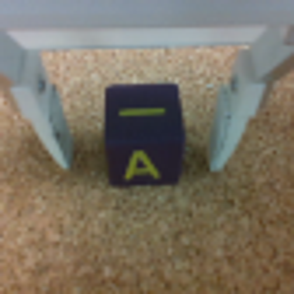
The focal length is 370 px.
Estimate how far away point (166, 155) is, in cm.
16.7
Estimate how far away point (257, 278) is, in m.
0.157
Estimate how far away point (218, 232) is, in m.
0.168
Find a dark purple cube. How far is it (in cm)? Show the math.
Location: (141, 131)
Edges: (106, 134), (183, 134)
Apparent span = 183 - 106 = 77 px
Physical span ≈ 3.4 cm
Distance = focal length * physical span / apparent span = 370 * 3.4 / 77 = 16.3 cm
